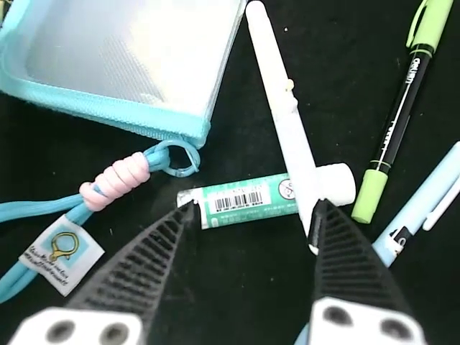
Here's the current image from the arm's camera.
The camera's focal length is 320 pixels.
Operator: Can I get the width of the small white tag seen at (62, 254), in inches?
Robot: approx. 1.2 inches
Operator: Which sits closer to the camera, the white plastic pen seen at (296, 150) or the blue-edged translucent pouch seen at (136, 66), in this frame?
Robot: the white plastic pen
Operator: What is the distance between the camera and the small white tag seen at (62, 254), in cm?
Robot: approx. 15.7 centimeters
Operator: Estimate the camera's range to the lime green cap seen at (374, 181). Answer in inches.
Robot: approx. 5.9 inches
